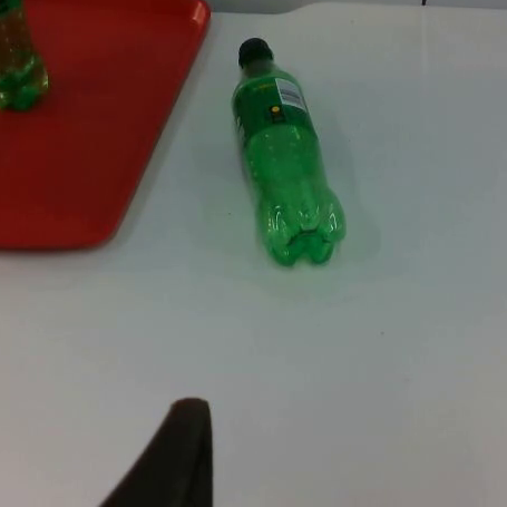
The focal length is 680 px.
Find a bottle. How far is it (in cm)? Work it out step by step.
Position in the image: (300, 212)
Opposite edges: (246, 164), (318, 139)
Apparent size = sqrt((318 - 246)**2 + (164 - 139)**2) = 76 px
True size ~ 5.7 cm
Distance = focal length * true size / apparent size = 680 * 5.7 / 76 = 51.0 cm
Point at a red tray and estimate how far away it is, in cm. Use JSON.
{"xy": [45, 177], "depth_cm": 55.8}
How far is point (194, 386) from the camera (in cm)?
43.4
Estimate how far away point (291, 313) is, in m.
0.468
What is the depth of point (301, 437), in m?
0.410
